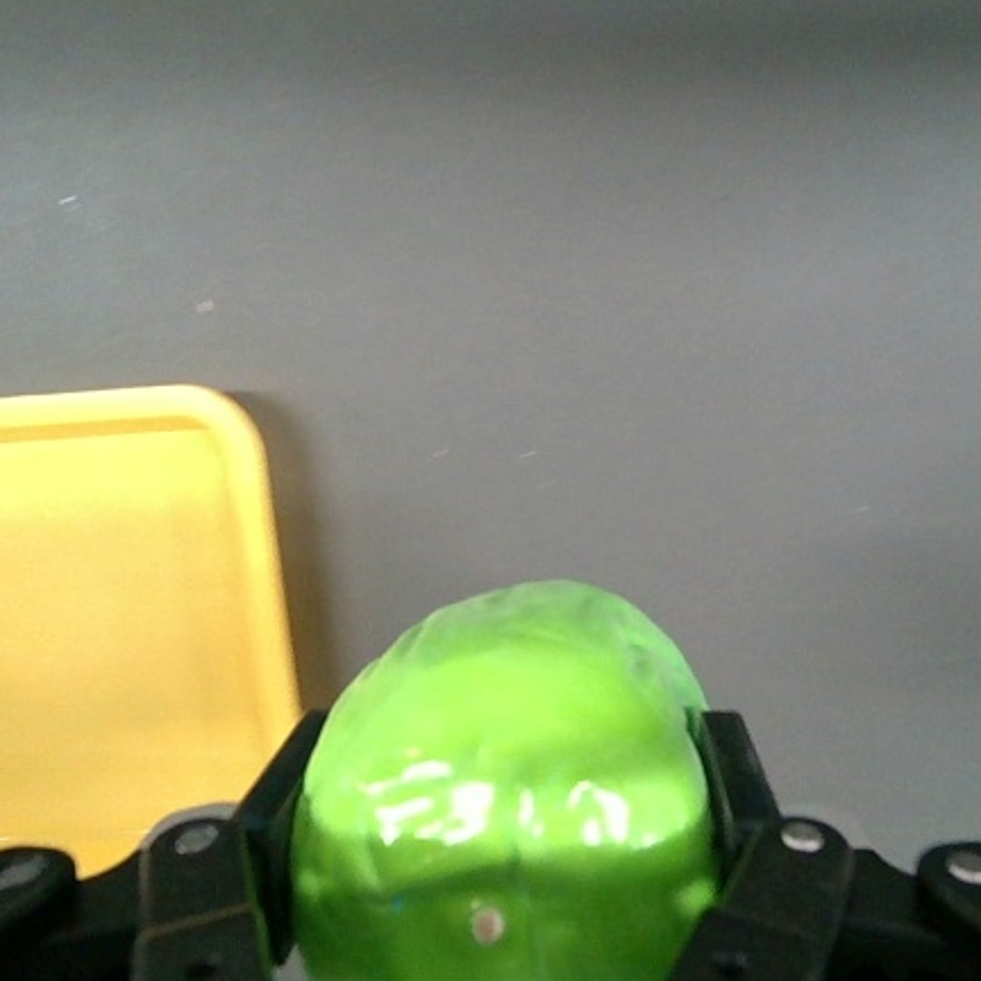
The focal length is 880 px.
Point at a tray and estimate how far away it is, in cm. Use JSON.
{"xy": [57, 632], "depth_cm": 44.8}
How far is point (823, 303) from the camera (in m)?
0.417
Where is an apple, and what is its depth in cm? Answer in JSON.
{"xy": [507, 793], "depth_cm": 11.2}
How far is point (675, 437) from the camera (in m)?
0.429
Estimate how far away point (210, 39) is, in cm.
40.2
